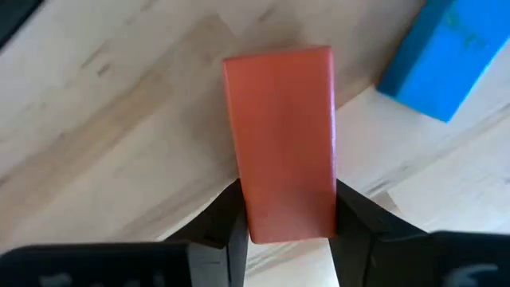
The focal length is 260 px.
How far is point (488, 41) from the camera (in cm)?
7.9
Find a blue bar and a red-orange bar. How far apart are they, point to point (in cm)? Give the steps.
Blue bar: at (442, 59), depth ≈ 8.2 cm
Red-orange bar: at (280, 139), depth ≈ 7.7 cm
Gap in the image plane ≈ 5.8 cm
Depth gap = 8.2 - 7.7 = 0.5 cm
Total distance = √(gap in the image plane² + depth gap²) = √(5.8² + 0.5²) = 5.8 cm
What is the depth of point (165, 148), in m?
0.105
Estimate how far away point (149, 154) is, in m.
0.106
